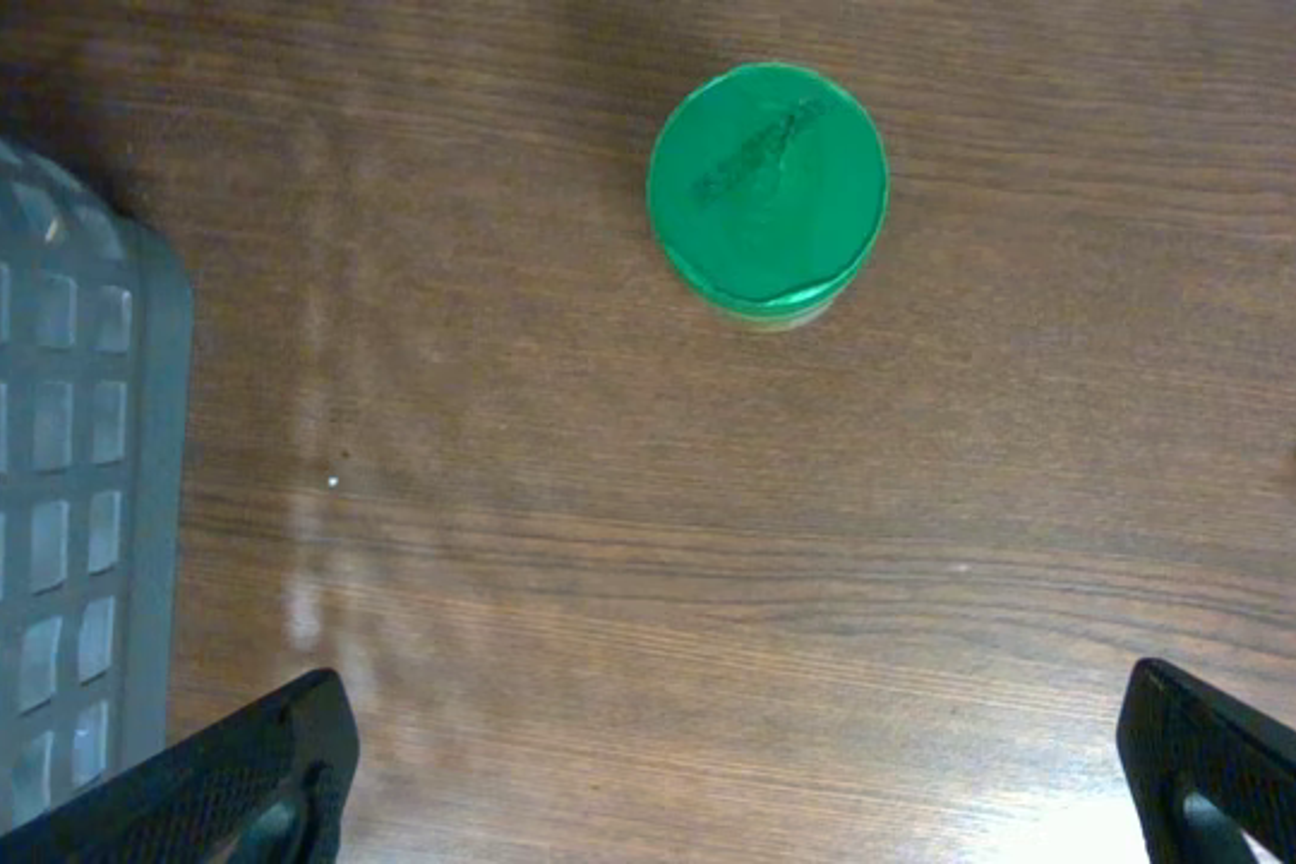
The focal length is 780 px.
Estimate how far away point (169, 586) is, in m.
0.31
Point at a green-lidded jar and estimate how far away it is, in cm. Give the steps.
Position in the image: (766, 183)
Opposite edges: (699, 292), (837, 84)
Apparent span = sqrt((837 - 699)^2 + (292 - 84)^2) = 250 px
Actual span: about 6.7 cm
Distance from the camera = focal length * actual span / apparent span = 780 * 6.7 / 250 = 20.9 cm
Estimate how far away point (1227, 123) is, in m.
0.29
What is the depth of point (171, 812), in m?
0.07
